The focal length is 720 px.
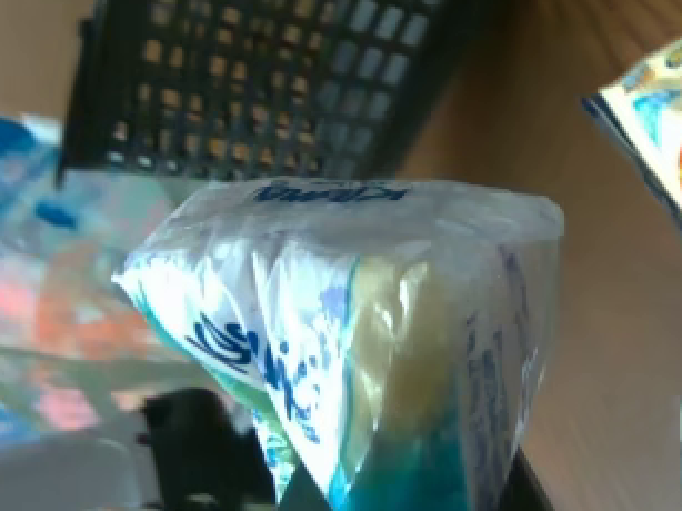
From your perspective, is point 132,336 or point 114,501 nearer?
point 114,501

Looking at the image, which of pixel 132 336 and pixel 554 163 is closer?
pixel 554 163

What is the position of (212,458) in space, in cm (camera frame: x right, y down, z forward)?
(-10.1, 16.0, 58.6)

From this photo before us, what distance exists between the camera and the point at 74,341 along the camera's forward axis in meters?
1.25

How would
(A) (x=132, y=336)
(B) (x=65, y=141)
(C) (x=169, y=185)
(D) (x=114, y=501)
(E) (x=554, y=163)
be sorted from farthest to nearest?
(A) (x=132, y=336) > (C) (x=169, y=185) > (D) (x=114, y=501) > (B) (x=65, y=141) > (E) (x=554, y=163)

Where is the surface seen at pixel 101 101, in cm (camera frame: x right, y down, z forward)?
(-16.7, -10.9, 51.2)

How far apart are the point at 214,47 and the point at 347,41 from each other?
0.321 feet

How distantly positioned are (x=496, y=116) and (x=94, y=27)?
27.9 cm

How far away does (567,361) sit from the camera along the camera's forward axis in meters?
0.40

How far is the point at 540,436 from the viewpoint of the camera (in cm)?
40.9

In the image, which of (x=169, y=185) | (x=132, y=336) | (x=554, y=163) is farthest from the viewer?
(x=132, y=336)

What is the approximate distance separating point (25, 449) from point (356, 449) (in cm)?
56.4

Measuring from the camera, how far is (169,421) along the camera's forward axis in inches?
23.14

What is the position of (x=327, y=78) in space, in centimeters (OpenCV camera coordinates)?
(-1.0, -13.6, 55.2)

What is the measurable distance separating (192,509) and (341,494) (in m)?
0.55

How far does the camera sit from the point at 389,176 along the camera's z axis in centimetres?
64.1

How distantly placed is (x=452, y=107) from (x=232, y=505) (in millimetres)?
364

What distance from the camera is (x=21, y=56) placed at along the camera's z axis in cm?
88.3

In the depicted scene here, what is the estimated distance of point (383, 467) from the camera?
68mm

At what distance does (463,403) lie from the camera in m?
0.07

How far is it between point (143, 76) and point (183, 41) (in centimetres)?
3.8

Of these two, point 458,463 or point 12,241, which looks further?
point 12,241

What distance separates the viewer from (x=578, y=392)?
38.7 centimetres
